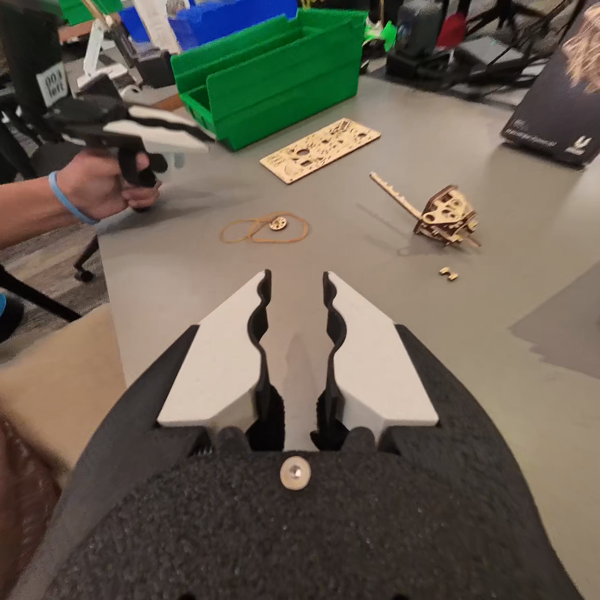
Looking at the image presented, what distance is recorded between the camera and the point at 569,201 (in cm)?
24.9

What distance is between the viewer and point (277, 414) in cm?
18.6

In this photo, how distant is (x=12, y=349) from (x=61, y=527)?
0.461m

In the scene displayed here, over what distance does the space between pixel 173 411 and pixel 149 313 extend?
0.771ft

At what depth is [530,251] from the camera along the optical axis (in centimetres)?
22.5

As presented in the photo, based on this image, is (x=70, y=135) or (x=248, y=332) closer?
(x=248, y=332)

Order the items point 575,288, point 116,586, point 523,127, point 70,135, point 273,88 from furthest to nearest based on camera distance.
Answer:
point 273,88 > point 523,127 > point 70,135 > point 575,288 > point 116,586

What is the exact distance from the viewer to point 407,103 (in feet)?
1.387

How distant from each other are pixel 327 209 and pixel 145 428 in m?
0.292

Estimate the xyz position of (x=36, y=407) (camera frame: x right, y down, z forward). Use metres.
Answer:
(-0.275, 0.112, 0.263)

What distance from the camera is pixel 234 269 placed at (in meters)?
0.278

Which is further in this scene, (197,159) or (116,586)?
(197,159)

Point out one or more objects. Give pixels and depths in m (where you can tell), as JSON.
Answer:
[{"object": "small wooden disc", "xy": [278, 223], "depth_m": 0.303}, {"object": "grey table", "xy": [408, 321]}, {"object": "half-built model", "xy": [446, 216], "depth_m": 0.216}]

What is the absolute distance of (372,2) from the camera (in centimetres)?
97.4

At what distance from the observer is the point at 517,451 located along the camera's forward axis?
5.92 inches

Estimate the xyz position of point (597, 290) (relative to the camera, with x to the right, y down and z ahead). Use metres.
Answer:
(0.231, -0.008, 0.195)

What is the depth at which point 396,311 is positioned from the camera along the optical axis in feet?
0.708

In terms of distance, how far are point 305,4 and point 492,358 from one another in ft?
3.540
